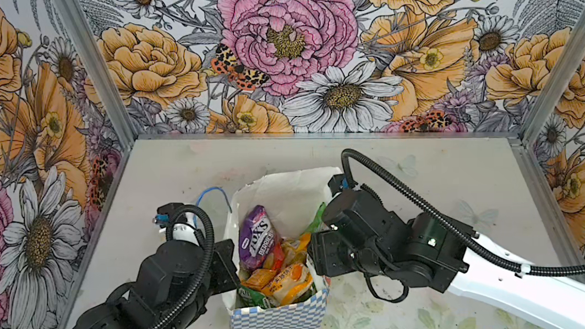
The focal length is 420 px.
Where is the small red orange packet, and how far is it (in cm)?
(278, 257), 82.9 cm
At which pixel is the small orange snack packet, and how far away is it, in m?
(259, 280), 0.799 m
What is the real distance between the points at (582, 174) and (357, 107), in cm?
59.9
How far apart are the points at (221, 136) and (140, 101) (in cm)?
24.2
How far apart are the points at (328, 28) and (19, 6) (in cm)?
63.4
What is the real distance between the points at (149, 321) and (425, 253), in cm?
31.9
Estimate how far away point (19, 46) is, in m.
0.796
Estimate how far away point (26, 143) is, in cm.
81.4
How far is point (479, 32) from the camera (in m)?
1.025
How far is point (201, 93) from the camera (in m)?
1.145
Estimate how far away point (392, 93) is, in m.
1.164
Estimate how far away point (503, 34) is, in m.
1.033
